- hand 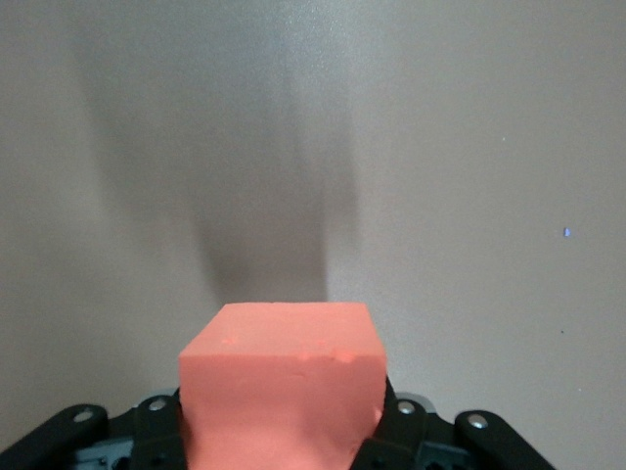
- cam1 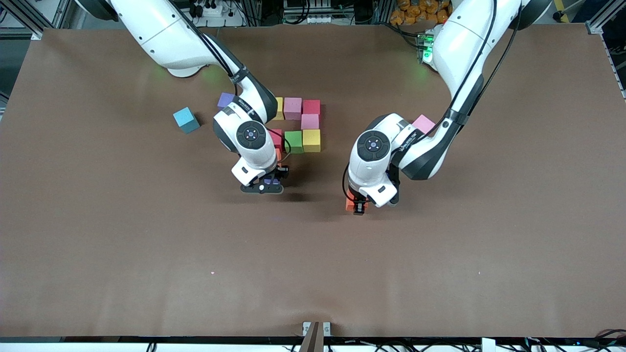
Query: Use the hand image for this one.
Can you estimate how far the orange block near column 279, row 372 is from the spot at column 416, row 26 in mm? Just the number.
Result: 205
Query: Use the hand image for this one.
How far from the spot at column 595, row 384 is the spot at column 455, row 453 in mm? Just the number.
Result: 217
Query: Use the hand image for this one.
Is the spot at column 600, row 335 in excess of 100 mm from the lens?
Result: Yep
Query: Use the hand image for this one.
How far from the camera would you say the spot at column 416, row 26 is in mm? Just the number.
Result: 217
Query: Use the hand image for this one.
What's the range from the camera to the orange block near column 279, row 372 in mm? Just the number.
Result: 110
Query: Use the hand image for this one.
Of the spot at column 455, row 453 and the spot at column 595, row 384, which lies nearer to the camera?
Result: spot at column 455, row 453
